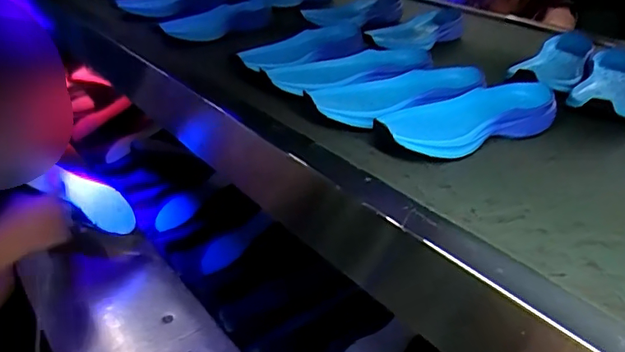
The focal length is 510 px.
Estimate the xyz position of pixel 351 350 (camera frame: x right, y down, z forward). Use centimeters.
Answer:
(6.6, 29.7, 86.2)

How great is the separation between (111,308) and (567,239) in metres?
0.80

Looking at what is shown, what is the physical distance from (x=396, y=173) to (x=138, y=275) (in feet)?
2.29

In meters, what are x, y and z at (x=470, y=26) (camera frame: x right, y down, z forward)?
(0.357, -0.337, 1.142)

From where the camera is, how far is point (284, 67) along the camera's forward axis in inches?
28.14

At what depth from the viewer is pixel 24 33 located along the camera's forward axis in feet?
3.81

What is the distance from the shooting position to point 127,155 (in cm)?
146.4

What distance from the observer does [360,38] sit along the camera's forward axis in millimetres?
851

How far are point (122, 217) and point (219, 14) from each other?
0.44 m

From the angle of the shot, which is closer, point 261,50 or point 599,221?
point 599,221

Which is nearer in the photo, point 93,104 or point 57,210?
point 57,210

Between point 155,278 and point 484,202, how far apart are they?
737 mm

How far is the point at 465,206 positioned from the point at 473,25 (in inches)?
32.08

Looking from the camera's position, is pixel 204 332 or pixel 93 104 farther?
pixel 93 104

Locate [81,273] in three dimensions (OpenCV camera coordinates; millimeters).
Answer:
(-466, 197, 1022)

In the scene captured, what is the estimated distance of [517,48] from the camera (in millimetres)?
1106

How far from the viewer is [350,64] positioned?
0.73 metres

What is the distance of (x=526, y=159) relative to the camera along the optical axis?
0.55 metres

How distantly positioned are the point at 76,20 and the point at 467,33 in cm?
81.4

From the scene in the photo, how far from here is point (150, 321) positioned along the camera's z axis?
0.89 metres

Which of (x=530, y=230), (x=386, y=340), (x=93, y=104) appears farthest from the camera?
(x=93, y=104)

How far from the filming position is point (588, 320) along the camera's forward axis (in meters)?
0.34

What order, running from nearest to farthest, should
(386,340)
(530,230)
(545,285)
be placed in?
1. (545,285)
2. (530,230)
3. (386,340)
